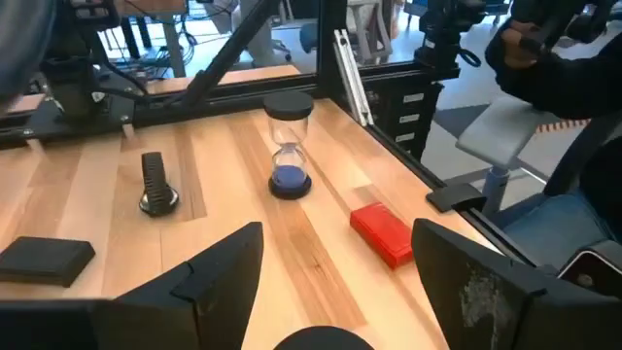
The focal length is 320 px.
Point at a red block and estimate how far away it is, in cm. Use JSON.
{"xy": [382, 233], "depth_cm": 26.9}
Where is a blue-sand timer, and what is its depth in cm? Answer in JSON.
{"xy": [290, 146], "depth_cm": 30.5}
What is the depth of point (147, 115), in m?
0.44
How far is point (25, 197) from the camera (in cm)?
32.2
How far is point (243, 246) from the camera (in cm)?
8.3
